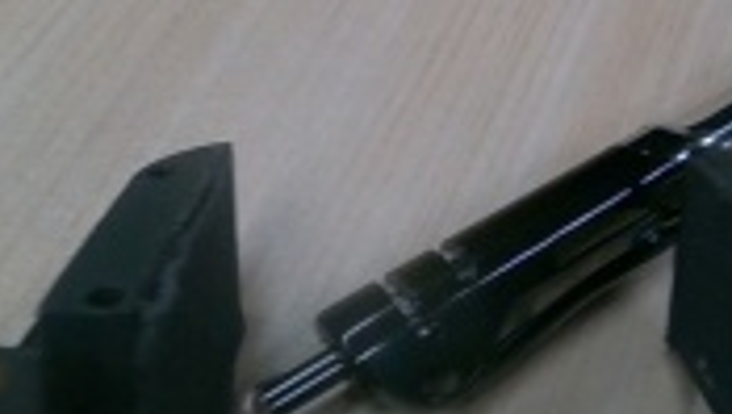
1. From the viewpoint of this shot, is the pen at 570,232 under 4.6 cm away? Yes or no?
No
